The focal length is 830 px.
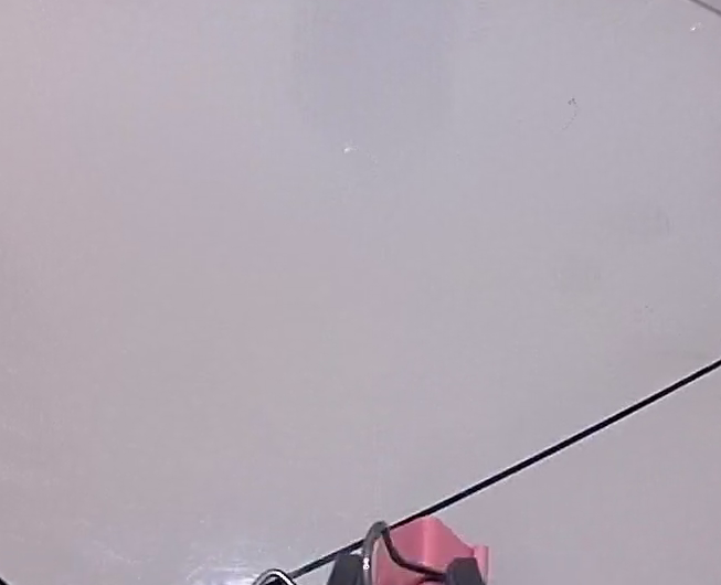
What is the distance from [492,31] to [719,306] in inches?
5.59

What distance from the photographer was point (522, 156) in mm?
270

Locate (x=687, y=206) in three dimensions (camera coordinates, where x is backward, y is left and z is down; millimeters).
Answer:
(-265, -111, -31)

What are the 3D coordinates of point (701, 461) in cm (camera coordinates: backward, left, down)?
(-20.7, -9.3, 4.5)

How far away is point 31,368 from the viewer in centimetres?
20.6

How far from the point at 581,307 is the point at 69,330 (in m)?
0.145

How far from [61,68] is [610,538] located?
0.784ft

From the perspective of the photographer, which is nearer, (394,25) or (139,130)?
(139,130)

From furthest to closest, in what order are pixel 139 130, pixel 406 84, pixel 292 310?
1. pixel 406 84
2. pixel 139 130
3. pixel 292 310

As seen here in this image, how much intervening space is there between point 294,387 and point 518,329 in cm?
6.5

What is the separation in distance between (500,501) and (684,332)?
8.3cm

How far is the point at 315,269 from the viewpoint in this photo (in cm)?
23.3

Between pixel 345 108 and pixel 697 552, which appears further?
pixel 345 108

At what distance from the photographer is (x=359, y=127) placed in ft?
0.885

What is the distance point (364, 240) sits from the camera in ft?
0.791

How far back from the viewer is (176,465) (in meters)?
0.194

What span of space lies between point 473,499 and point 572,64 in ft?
0.609

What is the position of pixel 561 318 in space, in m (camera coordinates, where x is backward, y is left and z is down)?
(-0.231, -0.057, 0.007)

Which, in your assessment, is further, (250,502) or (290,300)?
(290,300)

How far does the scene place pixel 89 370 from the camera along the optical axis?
8.17 inches

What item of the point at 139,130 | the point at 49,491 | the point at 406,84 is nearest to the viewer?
the point at 49,491

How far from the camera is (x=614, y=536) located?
19.2cm

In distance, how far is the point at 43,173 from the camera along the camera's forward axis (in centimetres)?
24.7
